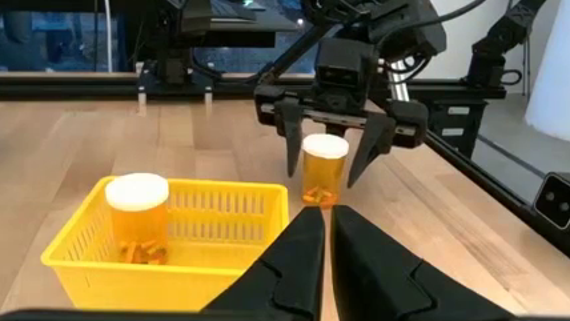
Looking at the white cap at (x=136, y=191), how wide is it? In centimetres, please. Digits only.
4.4
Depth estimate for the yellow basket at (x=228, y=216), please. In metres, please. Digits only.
0.363
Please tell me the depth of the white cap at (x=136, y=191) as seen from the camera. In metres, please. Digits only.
0.315
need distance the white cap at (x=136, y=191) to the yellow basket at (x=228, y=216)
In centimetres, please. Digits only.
8.3
